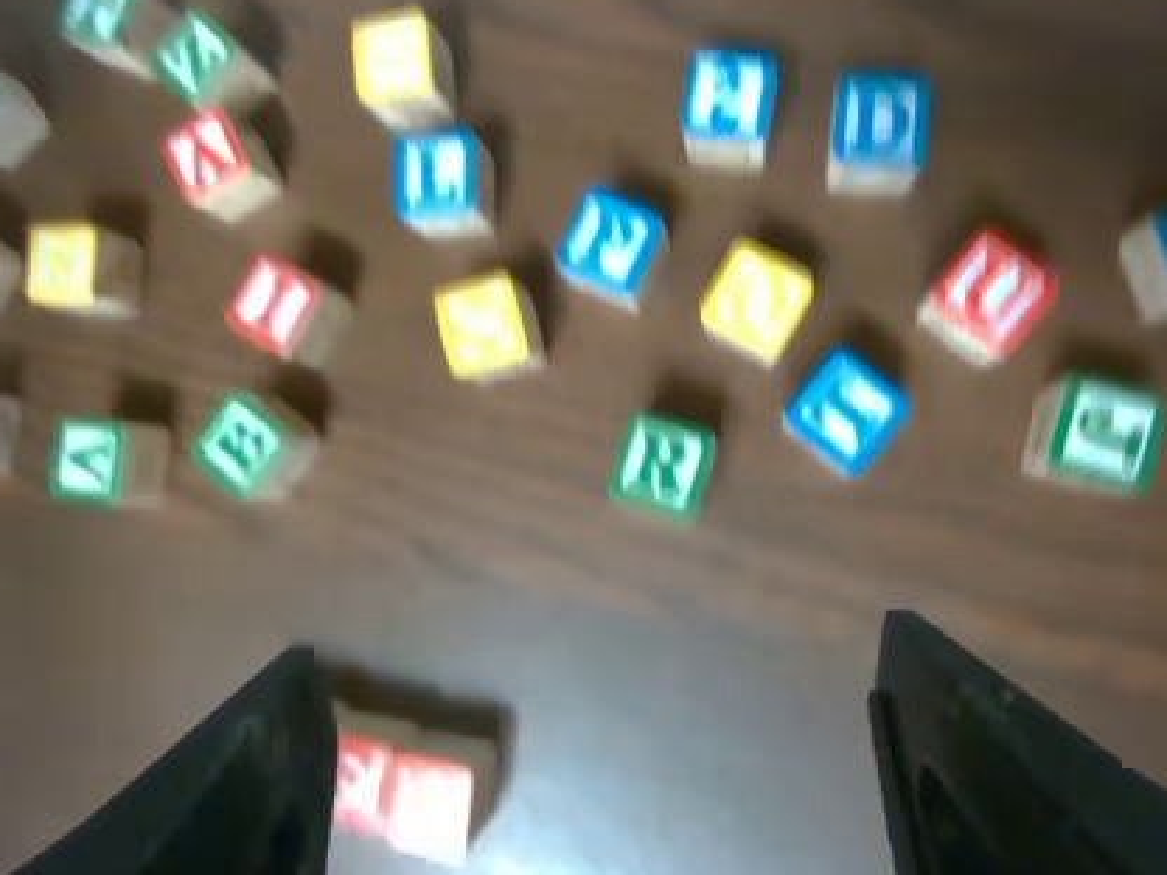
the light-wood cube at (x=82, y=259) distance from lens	0.363 metres
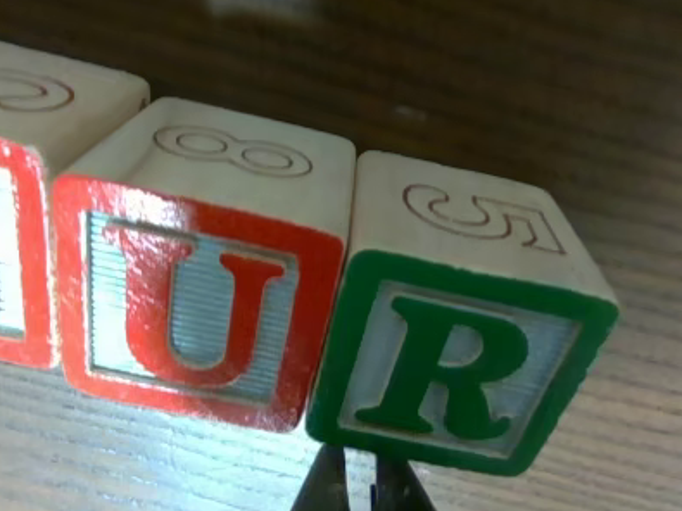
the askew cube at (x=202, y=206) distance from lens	0.056 metres
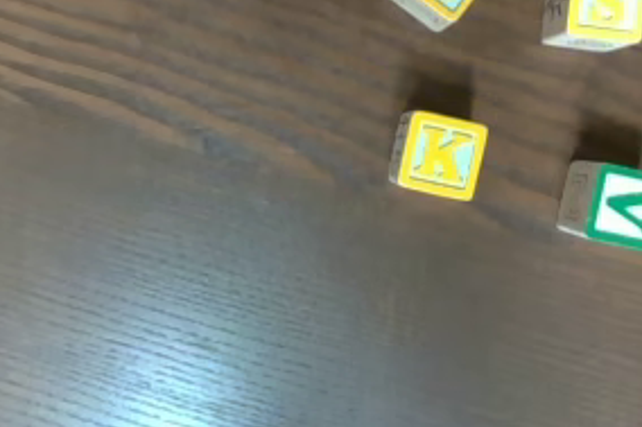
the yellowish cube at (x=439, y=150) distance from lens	0.285 metres
